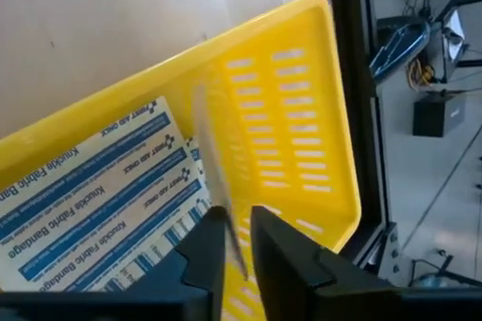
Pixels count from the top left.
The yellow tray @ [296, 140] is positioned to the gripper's right.
